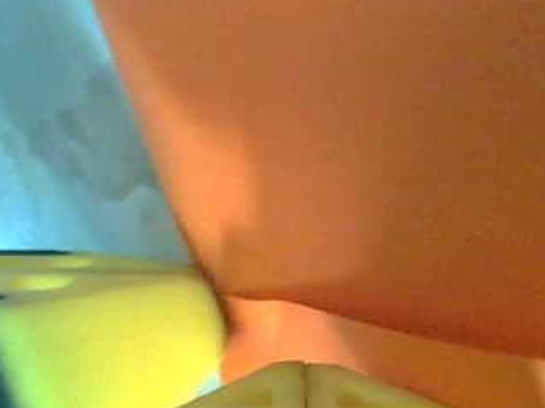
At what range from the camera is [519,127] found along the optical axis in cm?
7.0

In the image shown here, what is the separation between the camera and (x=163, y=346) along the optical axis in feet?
0.370

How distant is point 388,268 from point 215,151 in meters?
0.036

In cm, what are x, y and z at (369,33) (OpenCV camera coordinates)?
(1.2, -2.0, 7.9)

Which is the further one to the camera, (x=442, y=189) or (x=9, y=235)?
(x=9, y=235)

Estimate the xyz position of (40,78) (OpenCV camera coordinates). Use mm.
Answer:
(-50, -27, 147)

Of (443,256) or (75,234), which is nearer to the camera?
(443,256)

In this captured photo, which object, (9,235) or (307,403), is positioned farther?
(9,235)

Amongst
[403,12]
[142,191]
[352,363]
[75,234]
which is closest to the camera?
[403,12]

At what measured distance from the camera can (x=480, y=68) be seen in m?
0.071

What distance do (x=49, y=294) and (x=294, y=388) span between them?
4.2cm

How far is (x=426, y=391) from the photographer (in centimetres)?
9.5

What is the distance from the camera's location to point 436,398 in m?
0.094

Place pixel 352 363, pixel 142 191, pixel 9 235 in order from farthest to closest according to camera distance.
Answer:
pixel 9 235 → pixel 142 191 → pixel 352 363

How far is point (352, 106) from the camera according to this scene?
0.281 ft

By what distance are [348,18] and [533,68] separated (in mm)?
24

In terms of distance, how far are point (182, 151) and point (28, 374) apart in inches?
1.67

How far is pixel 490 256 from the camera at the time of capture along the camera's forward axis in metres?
0.079

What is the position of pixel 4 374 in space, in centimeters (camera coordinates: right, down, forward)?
(-3.6, 2.3, 9.6)

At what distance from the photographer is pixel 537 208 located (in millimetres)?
72

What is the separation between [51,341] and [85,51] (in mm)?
57

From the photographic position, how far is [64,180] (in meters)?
0.156
